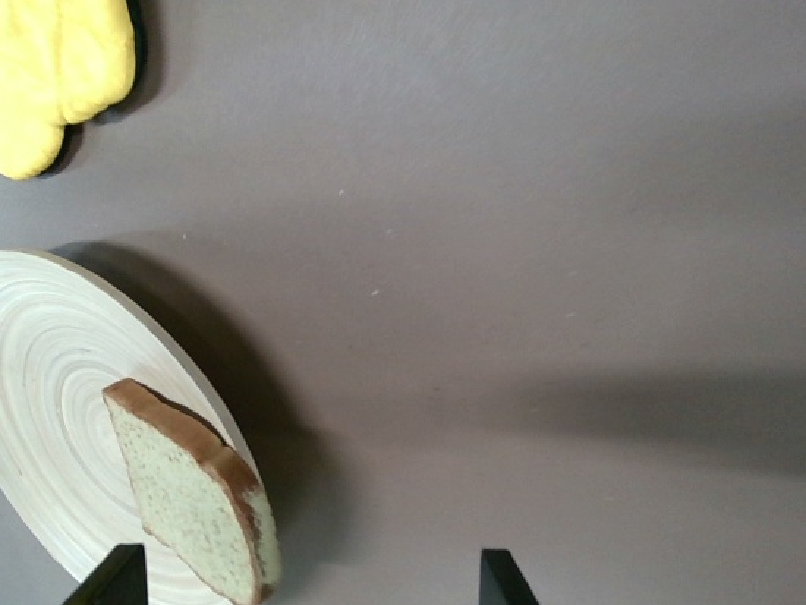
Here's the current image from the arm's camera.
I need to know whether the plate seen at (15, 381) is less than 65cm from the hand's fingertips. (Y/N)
Y
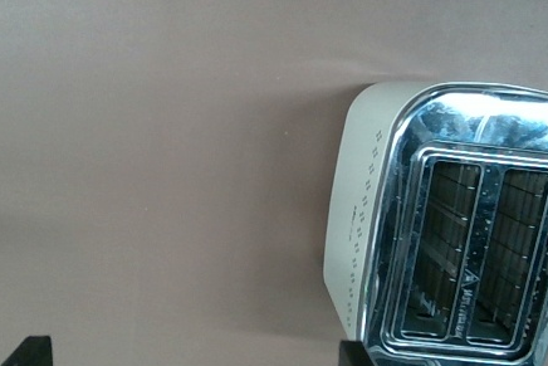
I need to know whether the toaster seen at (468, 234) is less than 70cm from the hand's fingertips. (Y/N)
Y
